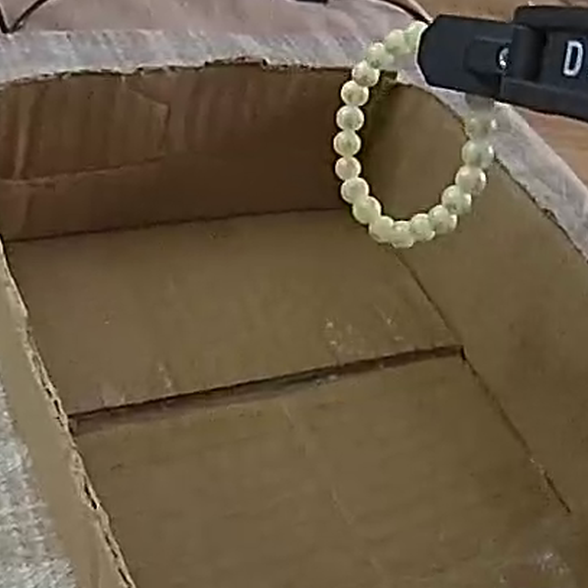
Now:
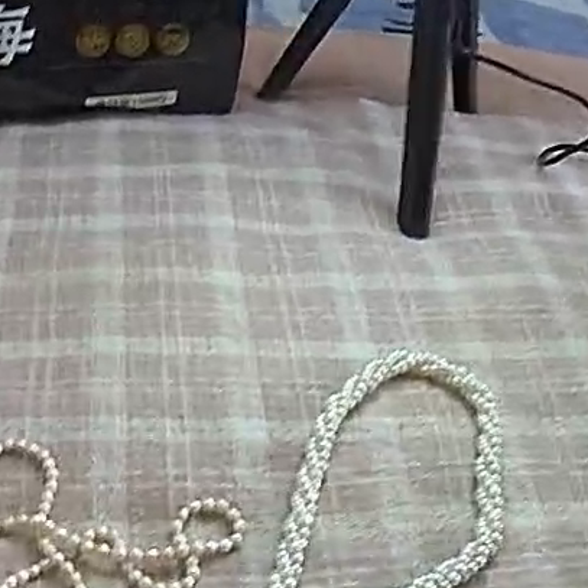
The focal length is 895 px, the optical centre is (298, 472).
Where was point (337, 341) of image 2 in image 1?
out of view
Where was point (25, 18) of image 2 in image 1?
out of view
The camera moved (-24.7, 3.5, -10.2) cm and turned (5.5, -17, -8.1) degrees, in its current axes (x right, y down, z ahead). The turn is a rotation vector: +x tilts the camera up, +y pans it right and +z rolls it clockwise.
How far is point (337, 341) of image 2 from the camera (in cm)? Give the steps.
Match in image 1: out of view, so can't triangulate
Estimated depth ≈ 34.0 cm
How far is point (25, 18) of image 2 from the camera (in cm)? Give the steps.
Match in image 1: out of view, so can't triangulate
Estimated depth ≈ 37.1 cm
